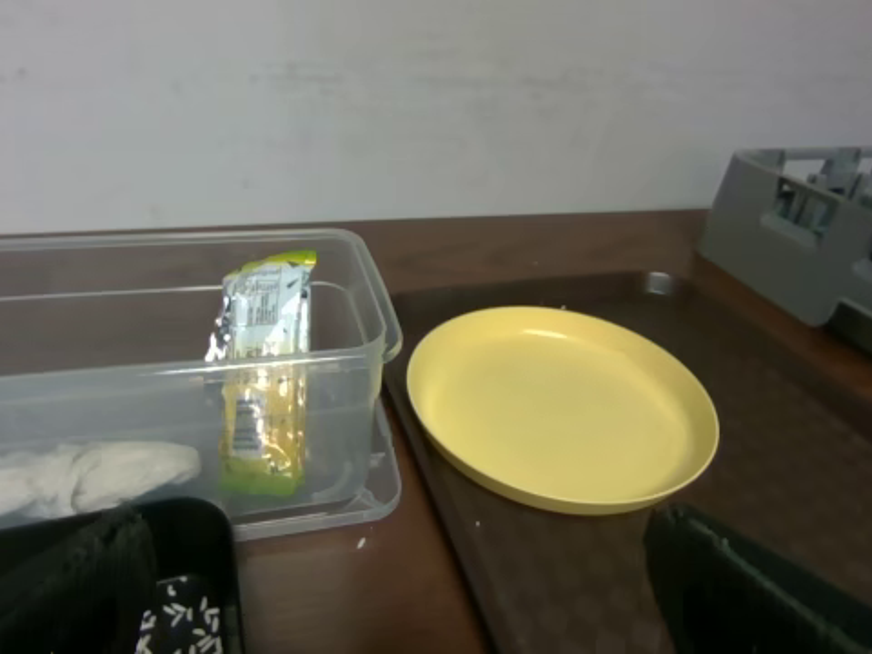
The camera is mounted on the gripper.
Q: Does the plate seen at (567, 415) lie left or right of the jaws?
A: right
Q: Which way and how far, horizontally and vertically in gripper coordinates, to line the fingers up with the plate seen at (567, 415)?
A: right: 10.6 cm, down: 13.6 cm
